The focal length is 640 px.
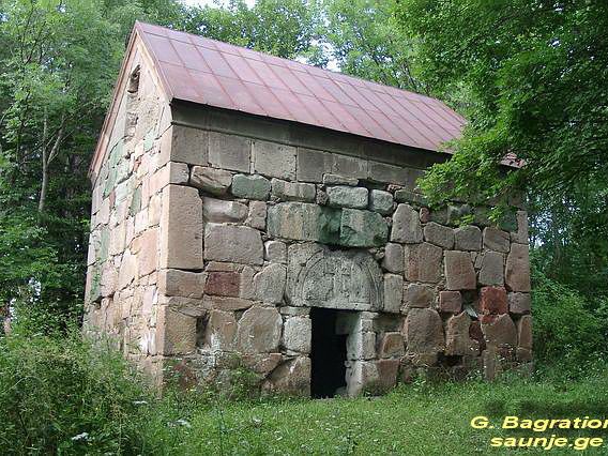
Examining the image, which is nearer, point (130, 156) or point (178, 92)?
point (178, 92)

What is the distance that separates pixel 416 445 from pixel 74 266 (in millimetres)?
9227

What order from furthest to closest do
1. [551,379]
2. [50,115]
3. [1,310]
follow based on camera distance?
[50,115], [1,310], [551,379]

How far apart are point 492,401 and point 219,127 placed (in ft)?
12.9

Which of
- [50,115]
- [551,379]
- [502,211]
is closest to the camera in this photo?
[502,211]

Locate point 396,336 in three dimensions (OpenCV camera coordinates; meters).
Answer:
(1.11, 1.30, 7.66)

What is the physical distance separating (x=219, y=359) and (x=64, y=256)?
26.5 feet

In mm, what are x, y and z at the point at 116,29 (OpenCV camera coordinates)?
(-4299, -4543, 14504)

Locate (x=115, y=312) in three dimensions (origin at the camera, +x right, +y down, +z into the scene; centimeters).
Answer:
(-248, 110, 831)

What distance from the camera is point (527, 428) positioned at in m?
5.03

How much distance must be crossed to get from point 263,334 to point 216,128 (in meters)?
2.27

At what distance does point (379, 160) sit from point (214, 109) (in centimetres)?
224

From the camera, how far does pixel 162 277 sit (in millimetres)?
6429

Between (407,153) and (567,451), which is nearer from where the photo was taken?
(567,451)

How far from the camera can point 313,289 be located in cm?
718

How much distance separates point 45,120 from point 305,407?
10206 millimetres

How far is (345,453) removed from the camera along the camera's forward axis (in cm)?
430

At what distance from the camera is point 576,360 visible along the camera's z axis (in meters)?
8.79

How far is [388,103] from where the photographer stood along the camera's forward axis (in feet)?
31.8

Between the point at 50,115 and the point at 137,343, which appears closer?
the point at 137,343

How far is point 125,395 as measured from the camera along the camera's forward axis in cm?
452

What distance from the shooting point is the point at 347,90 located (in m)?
9.41

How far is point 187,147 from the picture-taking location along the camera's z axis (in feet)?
22.0
